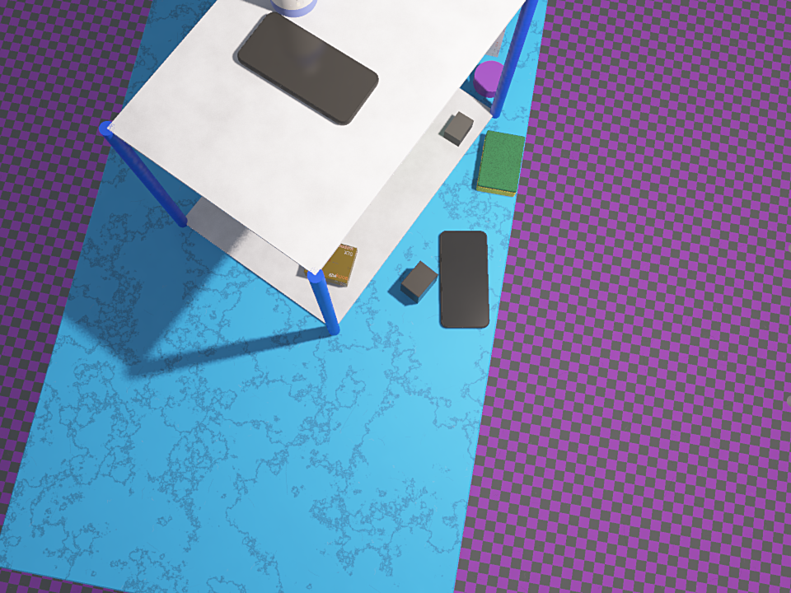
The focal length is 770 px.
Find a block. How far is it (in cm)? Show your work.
Location: (418, 282)
Edges: (407, 295), (430, 268)
Size in pixels = √((430 − 407)² + (295 − 268)²) = 35 px
Physical size ≈ 4.9 cm
Depth = focal length × physical size ÷ size in pixels = 770 × 4.9 ÷ 35 = 107.8 cm
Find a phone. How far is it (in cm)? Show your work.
Location: (308, 68)
Edges: (252, 33), (364, 103)
Size in pixels = √((364 − 252)² + (103 − 33)²) = 132 px
Physical size ≈ 14.7 cm
Depth = focal length × physical size ÷ size in pixels = 770 × 14.7 ÷ 132 = 85.8 cm
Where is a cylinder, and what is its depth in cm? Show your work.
Location: (487, 78)
Edges: (481, 95), (491, 61)
Size in pixels = √((491 − 481)² + (95 − 61)²) = 35 px
Physical size ≈ 5.6 cm
Depth = focal length × physical size ÷ size in pixels = 770 × 5.6 ÷ 35 = 123.2 cm
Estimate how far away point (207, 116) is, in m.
0.83
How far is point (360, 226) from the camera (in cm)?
114.0
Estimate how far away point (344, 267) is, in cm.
110.1
